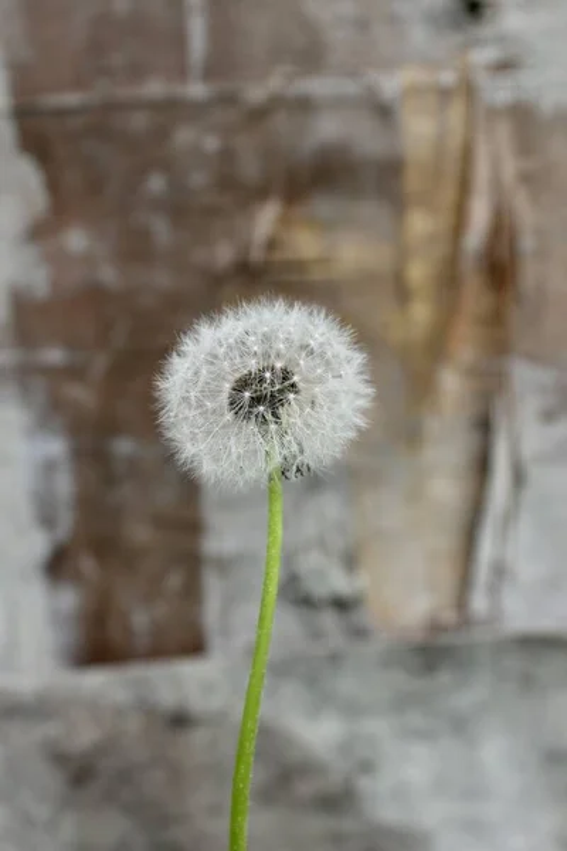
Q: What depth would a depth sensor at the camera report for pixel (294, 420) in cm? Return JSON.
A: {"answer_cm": 24.4}
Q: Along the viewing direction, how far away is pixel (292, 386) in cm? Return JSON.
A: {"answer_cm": 24.5}
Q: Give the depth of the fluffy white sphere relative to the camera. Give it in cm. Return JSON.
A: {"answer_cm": 24.4}
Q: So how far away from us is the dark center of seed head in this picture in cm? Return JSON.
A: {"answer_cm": 24.4}
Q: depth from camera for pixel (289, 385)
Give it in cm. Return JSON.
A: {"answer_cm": 24.4}
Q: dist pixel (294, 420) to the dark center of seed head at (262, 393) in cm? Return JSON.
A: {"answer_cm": 0.9}
